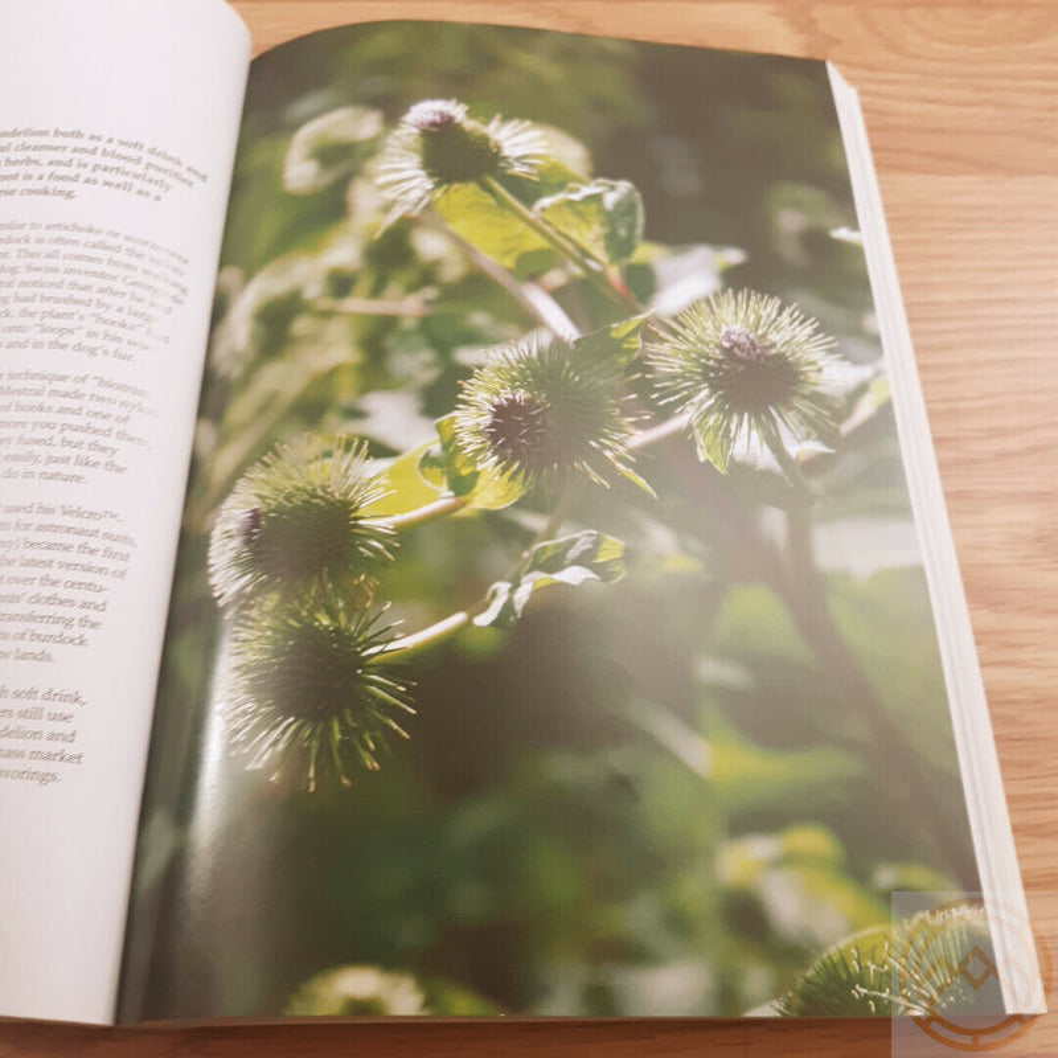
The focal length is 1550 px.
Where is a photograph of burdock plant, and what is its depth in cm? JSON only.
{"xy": [540, 554], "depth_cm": 35.8}
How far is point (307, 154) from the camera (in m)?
0.398
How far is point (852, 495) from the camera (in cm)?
37.1
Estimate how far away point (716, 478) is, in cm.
36.9
